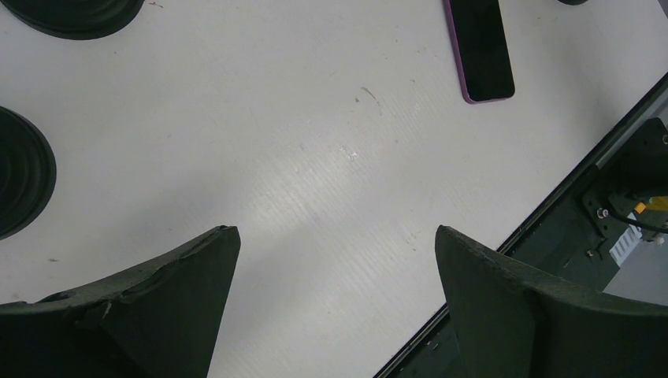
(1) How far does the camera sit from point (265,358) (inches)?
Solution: Maybe 12.5 inches.
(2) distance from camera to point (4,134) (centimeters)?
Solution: About 26.3 centimeters from the camera.
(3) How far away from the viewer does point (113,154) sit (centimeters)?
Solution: That's 29.3 centimeters.
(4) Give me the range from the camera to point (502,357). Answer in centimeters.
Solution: Roughly 8.7 centimeters from the viewpoint.
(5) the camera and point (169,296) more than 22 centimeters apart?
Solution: no
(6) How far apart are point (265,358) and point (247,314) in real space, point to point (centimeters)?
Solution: 4.5 centimeters
